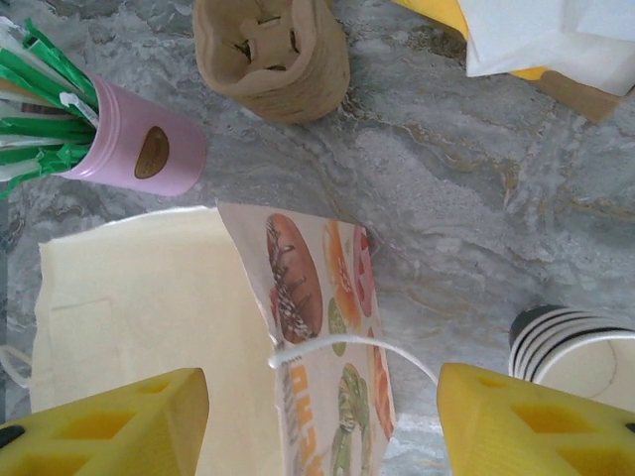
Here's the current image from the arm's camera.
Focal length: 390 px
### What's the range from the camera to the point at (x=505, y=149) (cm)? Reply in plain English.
The distance between the camera and the point at (x=505, y=149) comes out to 37.3 cm.

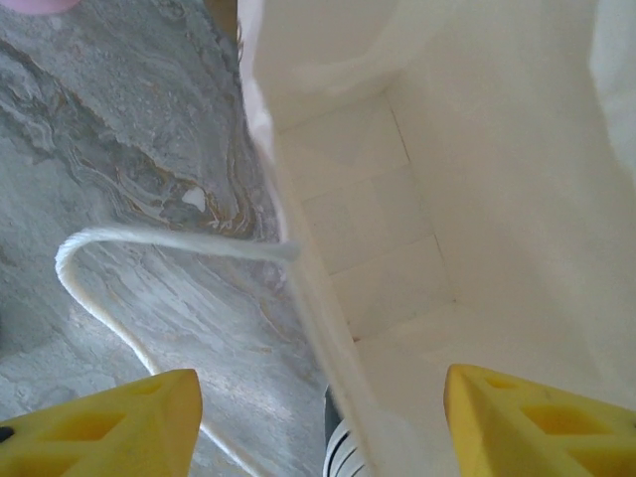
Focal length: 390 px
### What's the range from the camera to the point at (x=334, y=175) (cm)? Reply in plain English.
The distance between the camera and the point at (x=334, y=175) comes out to 31.9 cm.

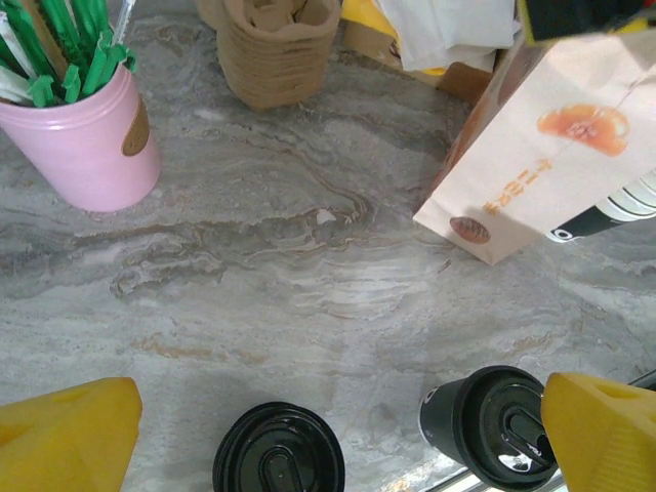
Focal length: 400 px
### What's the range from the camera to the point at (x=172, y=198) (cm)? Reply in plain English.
The distance between the camera and the point at (x=172, y=198) comes out to 42.2 cm.

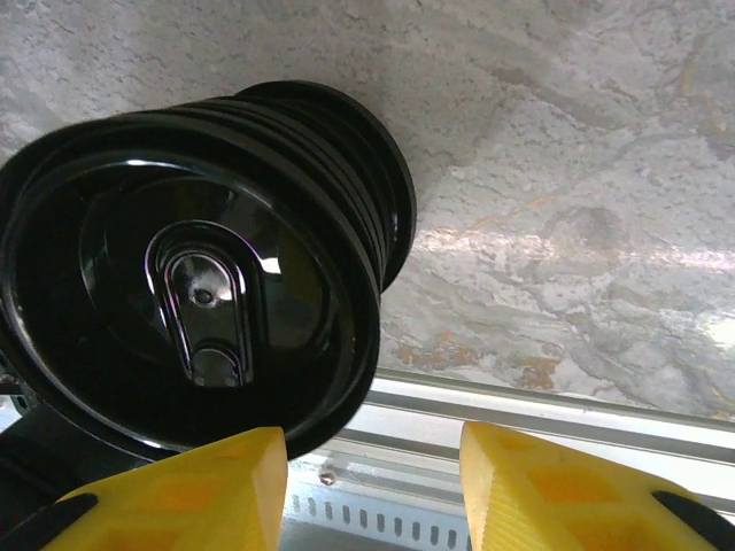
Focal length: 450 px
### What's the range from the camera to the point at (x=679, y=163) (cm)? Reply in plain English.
The distance between the camera and the point at (x=679, y=163) comes out to 14.9 cm.

